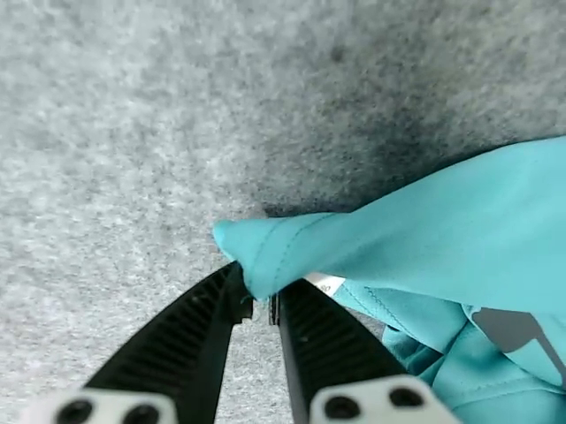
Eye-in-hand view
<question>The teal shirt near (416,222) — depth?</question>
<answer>12.9 centimeters</answer>
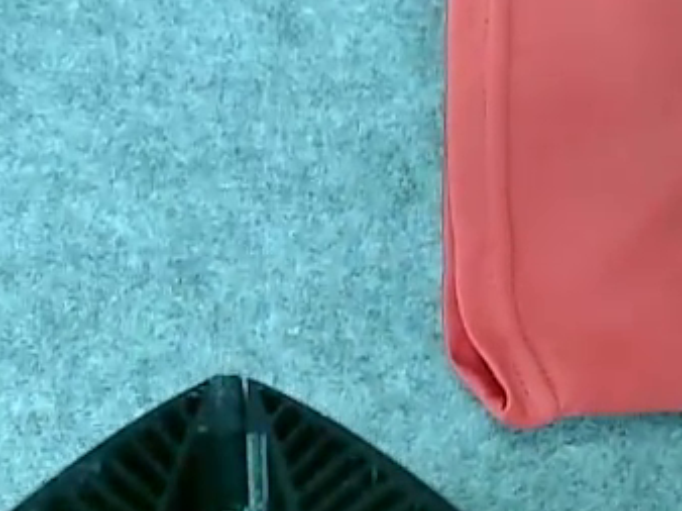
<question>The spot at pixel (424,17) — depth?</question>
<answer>23.4 centimeters</answer>
